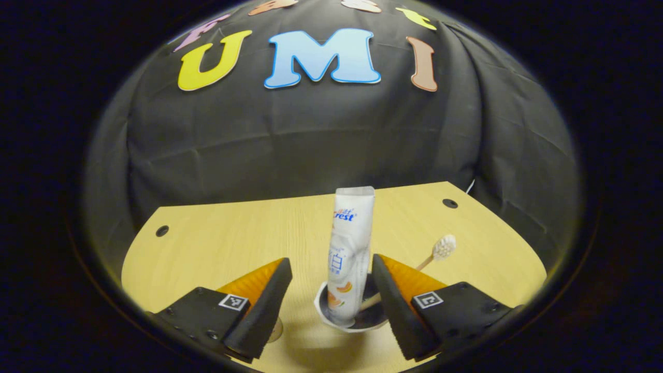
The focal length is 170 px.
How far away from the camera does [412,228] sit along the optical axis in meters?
0.353

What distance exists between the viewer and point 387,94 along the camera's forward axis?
0.443 m

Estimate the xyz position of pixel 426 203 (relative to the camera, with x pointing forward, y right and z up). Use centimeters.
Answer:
(45.2, 29.5, -5.5)

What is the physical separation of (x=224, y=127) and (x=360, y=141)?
47.9cm

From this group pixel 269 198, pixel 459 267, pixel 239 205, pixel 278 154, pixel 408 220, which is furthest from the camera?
pixel 269 198

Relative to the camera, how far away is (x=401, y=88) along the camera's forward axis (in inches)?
17.06

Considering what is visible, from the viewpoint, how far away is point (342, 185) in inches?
22.75

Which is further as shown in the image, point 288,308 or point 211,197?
point 211,197

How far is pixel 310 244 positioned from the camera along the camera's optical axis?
31.6cm

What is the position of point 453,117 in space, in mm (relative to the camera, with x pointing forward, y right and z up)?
(489, 520, 343)

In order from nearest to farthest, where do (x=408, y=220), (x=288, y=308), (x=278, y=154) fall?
(x=288, y=308) < (x=408, y=220) < (x=278, y=154)

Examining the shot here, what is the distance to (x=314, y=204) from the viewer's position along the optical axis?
1.496ft

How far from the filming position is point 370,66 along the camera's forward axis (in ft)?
1.271

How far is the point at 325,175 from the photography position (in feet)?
1.828

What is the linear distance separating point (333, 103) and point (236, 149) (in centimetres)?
37.0

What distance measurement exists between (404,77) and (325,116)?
0.343 metres

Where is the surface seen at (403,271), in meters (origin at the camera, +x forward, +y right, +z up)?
(0.106, 0.057, -0.075)

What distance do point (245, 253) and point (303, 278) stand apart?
134mm

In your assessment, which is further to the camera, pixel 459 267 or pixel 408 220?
pixel 408 220

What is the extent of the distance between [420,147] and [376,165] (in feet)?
0.661

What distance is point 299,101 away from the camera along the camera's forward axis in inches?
17.44

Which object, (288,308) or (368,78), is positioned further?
(368,78)

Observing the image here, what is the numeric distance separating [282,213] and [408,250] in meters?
0.319
